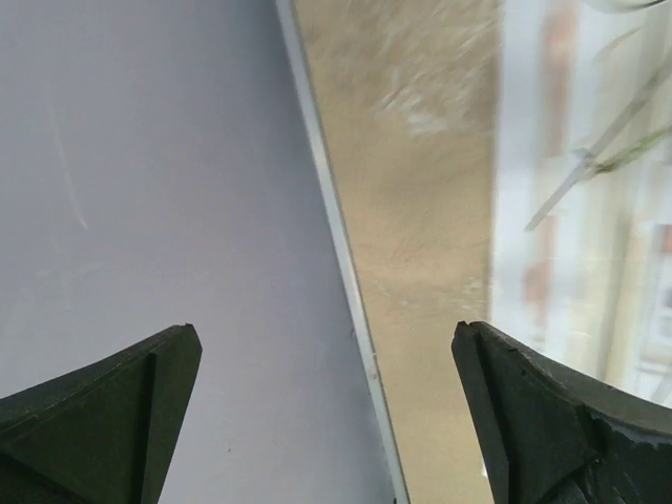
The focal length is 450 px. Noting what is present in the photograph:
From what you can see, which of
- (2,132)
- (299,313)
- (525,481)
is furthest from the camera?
(299,313)

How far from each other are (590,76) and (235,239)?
0.19 meters

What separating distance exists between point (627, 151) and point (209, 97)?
0.20 m

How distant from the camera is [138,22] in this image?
0.21m

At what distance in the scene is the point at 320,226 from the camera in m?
0.29

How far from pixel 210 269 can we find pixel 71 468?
0.547 ft

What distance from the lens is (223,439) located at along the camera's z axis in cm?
24.7

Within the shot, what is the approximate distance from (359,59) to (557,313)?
0.16m

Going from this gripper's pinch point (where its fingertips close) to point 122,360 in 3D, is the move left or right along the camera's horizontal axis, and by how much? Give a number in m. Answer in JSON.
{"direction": "left", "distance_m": 0.048}

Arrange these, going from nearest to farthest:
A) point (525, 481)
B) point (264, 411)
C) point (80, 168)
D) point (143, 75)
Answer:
1. point (525, 481)
2. point (80, 168)
3. point (143, 75)
4. point (264, 411)

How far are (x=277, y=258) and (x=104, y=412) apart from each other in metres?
0.20

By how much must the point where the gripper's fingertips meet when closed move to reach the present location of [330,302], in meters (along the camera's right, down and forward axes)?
(-0.002, 0.010, 0.177)

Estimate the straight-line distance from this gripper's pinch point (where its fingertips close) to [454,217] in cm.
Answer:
11.5

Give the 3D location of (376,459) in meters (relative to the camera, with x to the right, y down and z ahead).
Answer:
(0.032, 0.164, 0.353)

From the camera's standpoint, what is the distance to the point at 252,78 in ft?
0.88

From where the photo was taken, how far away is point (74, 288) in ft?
0.61

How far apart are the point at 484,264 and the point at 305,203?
0.12m

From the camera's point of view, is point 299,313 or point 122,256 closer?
point 122,256

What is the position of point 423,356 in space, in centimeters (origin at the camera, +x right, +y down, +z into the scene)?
(5.4, 6.4, 27.3)

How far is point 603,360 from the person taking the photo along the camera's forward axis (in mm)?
216

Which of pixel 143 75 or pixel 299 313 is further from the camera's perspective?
pixel 299 313

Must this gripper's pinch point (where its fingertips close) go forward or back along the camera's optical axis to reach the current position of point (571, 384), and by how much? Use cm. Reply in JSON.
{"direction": "back", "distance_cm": 6.0}

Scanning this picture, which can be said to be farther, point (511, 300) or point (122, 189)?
point (511, 300)

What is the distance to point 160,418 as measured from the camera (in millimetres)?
119

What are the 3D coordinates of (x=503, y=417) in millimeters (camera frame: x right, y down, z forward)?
(43, 43, 114)

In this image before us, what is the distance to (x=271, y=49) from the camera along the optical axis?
25.5cm

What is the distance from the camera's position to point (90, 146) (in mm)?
195
